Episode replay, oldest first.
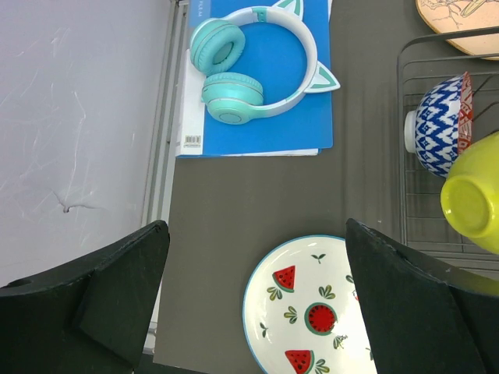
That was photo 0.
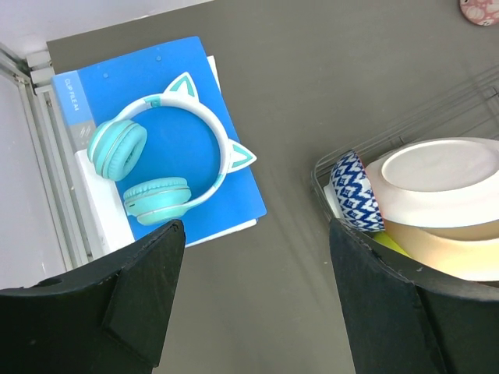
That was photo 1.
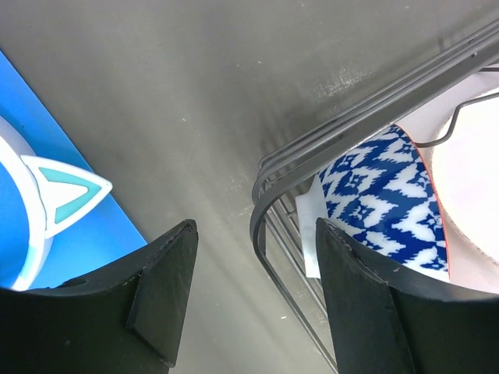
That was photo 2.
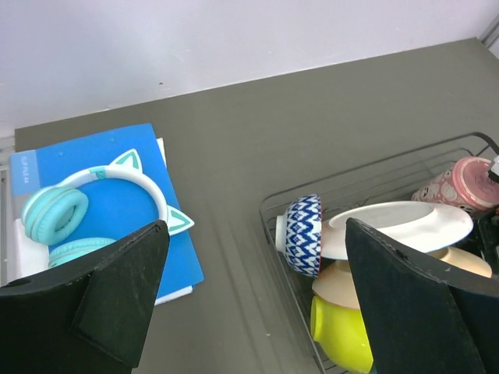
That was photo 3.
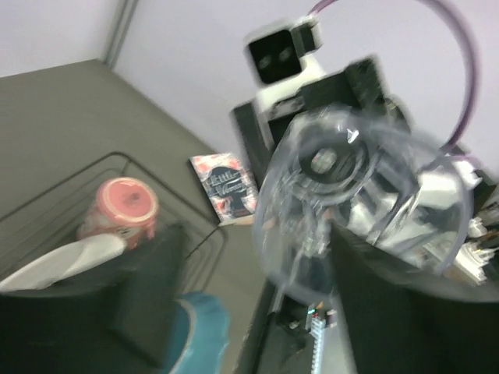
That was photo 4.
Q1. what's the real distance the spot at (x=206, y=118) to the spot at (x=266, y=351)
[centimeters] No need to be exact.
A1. 62 centimetres

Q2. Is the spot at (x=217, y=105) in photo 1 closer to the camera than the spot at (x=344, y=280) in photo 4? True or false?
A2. false

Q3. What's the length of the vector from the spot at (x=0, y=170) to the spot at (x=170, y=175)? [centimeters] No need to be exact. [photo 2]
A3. 11 centimetres

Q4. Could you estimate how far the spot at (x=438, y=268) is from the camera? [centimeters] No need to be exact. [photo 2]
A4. 12 centimetres

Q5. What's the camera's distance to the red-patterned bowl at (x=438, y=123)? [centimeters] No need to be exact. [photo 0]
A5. 29 centimetres

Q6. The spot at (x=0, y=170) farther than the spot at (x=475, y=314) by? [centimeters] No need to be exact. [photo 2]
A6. 15 centimetres

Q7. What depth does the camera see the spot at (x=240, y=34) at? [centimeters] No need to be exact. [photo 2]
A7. 20 centimetres

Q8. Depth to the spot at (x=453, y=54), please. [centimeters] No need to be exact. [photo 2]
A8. 22 centimetres

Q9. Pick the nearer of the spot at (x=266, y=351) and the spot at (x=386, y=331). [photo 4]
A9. the spot at (x=386, y=331)

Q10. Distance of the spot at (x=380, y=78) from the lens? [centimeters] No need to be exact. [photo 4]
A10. 22 centimetres

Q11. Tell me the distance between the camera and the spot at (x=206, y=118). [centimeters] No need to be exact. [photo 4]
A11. 89 centimetres

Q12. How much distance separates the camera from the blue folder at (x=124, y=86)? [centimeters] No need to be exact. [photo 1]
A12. 48 centimetres

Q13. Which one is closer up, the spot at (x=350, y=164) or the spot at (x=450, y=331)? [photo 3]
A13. the spot at (x=450, y=331)

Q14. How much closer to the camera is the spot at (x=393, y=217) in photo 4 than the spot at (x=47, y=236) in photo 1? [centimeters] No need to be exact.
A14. 33 centimetres

